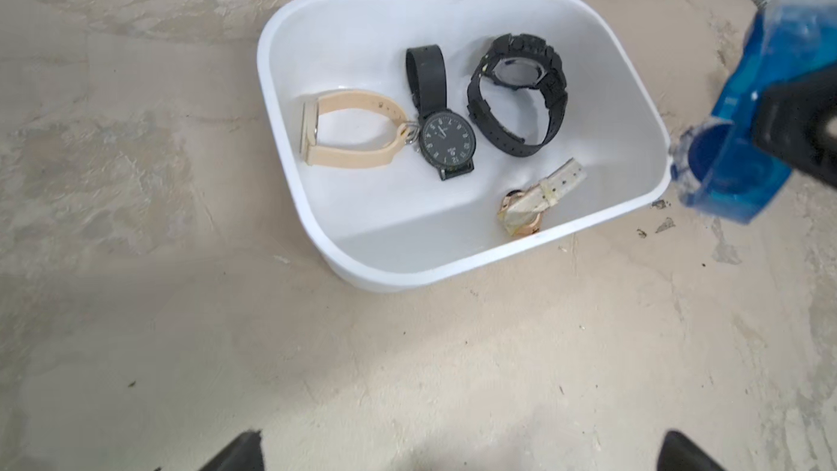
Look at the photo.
Operator: how wide the cream-strapped watch at 344,99 is?
Robot: Approximately 71 millimetres.
